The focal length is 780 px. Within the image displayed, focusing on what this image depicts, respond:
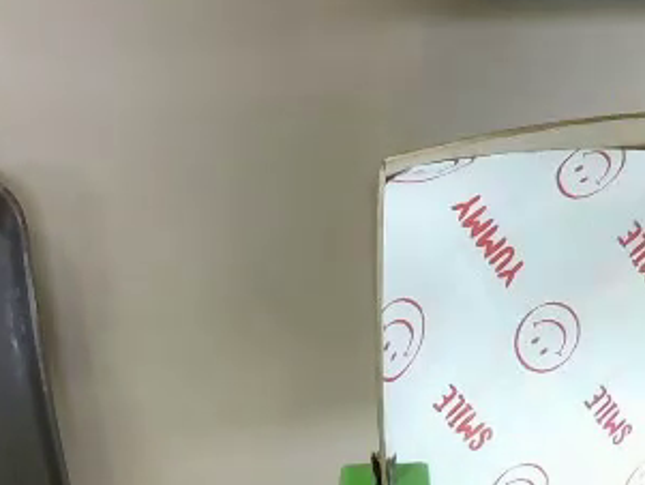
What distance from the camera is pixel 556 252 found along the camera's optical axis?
0.149 m

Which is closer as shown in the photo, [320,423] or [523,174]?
[523,174]

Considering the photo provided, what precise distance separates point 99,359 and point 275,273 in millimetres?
103

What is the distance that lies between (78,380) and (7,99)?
15.2 cm

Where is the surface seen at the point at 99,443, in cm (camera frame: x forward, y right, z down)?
(39.3, -12.0, 10.5)

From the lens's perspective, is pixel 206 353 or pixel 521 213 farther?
pixel 206 353

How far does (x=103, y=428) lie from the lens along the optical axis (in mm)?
393

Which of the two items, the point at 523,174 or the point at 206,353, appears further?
the point at 206,353

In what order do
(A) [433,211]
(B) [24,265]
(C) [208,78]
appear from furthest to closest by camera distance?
(C) [208,78], (B) [24,265], (A) [433,211]

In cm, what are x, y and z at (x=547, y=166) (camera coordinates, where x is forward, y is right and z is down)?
(14.7, 4.4, -1.5)

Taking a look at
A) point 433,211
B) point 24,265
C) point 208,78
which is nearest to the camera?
point 433,211

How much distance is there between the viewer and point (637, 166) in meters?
0.152

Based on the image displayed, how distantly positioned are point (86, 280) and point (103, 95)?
0.313 feet

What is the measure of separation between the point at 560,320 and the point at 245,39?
0.940ft

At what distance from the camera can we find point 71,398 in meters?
0.391

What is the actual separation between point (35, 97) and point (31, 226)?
0.067 meters

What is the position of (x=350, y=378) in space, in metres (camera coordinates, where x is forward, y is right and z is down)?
(0.405, 0.014, 0.072)

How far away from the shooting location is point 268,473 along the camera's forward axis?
403mm

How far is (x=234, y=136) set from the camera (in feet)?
1.299

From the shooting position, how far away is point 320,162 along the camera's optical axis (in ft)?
1.314

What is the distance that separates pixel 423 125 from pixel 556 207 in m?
0.263

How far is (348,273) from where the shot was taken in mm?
403

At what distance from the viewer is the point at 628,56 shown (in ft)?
1.364
